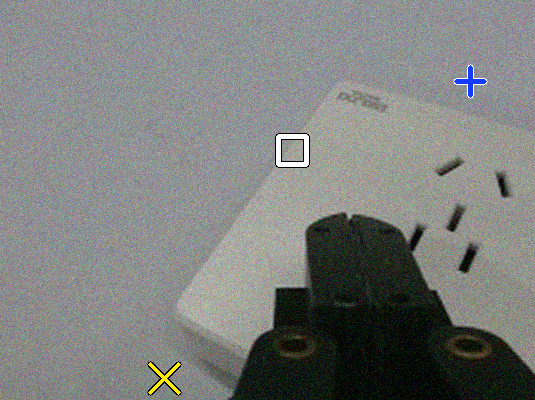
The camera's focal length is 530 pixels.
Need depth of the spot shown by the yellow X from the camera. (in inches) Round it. ~5 inches.
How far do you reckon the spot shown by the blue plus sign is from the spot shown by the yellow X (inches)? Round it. ~5 inches.
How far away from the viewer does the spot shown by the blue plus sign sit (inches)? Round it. ~7 inches.
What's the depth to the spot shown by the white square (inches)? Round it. ~6 inches.
